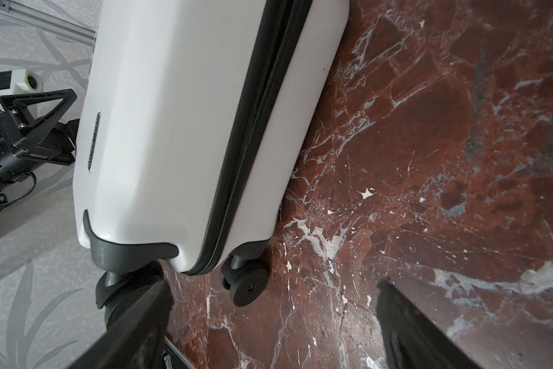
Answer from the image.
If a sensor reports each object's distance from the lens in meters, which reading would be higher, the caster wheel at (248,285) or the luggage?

The caster wheel

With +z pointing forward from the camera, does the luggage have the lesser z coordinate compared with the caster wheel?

Yes

